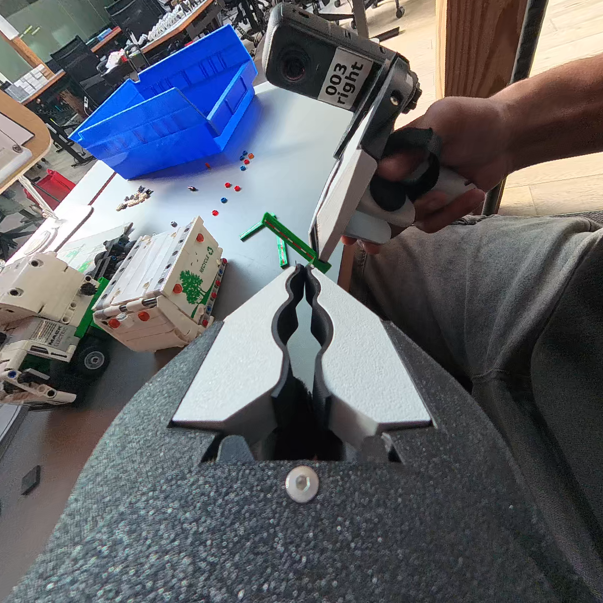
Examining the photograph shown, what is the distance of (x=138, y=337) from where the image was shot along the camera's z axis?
9.05 inches

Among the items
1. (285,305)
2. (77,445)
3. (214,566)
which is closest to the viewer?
(214,566)

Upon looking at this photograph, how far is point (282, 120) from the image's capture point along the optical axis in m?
0.423

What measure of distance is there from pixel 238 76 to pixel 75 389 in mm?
518

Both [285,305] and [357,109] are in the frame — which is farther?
[357,109]

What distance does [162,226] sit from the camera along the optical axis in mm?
401

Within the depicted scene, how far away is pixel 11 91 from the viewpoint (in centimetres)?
368.2

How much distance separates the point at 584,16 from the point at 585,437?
94.31 inches

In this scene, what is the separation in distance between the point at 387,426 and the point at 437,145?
0.571 ft

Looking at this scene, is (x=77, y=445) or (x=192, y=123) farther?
(x=192, y=123)

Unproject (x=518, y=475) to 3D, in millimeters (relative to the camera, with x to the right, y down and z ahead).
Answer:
(44, 35, 54)

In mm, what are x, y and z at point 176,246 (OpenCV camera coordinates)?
(-112, -50, 241)

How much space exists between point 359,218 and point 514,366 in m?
0.223

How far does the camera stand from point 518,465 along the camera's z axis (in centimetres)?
23.5

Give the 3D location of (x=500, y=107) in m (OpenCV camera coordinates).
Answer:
(0.146, -0.143, 0.191)

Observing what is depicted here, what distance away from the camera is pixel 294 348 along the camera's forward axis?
0.209 meters

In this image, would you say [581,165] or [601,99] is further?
[581,165]

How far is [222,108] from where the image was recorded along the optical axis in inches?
16.64

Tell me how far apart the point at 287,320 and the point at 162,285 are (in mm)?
149

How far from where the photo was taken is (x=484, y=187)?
208 millimetres

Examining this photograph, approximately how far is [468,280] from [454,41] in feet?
1.772

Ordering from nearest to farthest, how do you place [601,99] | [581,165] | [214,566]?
1. [214,566]
2. [601,99]
3. [581,165]

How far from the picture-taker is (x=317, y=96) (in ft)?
0.703
